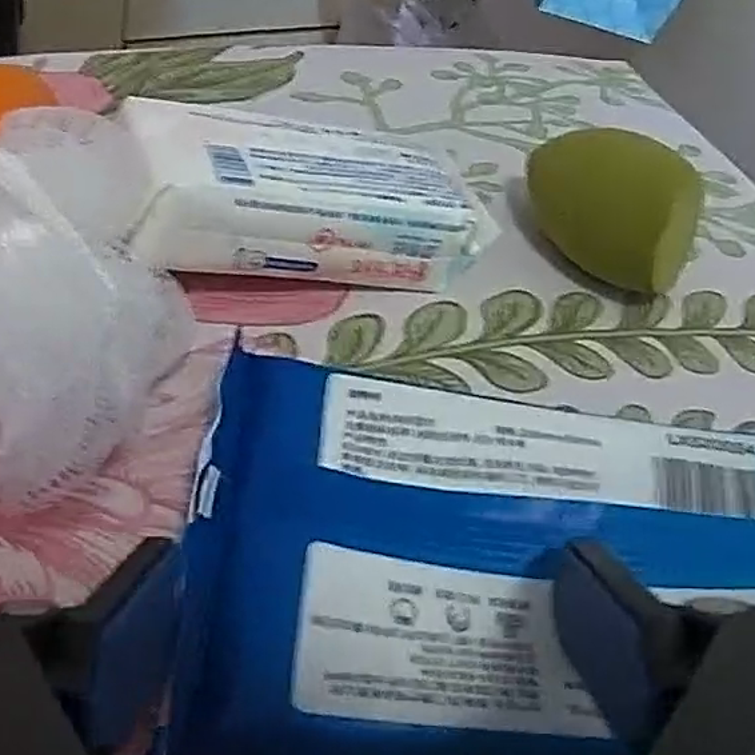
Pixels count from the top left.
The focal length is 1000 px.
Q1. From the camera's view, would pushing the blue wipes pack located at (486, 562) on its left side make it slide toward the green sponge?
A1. yes

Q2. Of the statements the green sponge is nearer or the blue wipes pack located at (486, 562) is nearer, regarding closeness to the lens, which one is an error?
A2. the green sponge is nearer

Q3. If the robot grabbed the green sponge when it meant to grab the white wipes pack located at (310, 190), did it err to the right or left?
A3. right

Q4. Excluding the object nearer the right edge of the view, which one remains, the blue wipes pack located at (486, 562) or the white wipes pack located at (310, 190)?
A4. the white wipes pack

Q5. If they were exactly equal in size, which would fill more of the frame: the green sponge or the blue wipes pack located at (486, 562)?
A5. the blue wipes pack

